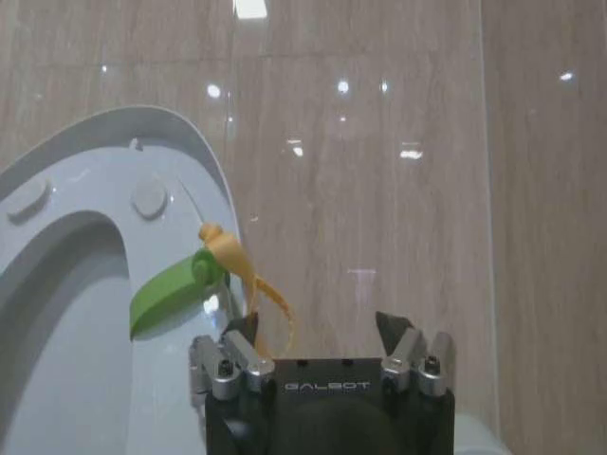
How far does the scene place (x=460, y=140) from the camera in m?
0.513

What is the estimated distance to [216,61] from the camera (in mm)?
623

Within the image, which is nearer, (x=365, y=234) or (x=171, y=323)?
(x=171, y=323)

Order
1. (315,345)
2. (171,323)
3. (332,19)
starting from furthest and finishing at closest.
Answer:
1. (332,19)
2. (315,345)
3. (171,323)

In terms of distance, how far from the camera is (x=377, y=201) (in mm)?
514

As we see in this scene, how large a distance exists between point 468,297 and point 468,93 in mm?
267

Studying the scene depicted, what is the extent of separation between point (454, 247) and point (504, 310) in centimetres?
9.6

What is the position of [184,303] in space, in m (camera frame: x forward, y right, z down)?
(0.216, -0.086, 0.037)

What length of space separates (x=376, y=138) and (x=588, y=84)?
27.6 centimetres

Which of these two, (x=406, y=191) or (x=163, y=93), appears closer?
(x=406, y=191)

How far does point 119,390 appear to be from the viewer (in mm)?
263

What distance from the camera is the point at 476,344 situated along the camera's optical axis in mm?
447

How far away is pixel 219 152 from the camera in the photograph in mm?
579

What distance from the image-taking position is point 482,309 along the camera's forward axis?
45.6 centimetres

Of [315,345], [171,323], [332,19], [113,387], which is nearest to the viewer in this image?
[171,323]

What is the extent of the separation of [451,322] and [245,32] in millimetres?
563

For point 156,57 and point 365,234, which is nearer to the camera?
point 365,234

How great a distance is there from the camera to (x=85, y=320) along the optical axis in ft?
0.946

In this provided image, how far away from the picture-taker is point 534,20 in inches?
17.97

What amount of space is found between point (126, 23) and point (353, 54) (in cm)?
50.8

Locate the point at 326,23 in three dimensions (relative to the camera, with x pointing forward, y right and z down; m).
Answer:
(0.602, 0.041, -0.312)

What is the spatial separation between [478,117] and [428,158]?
103 millimetres

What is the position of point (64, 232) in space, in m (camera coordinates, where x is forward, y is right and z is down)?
(0.294, -0.235, -0.001)
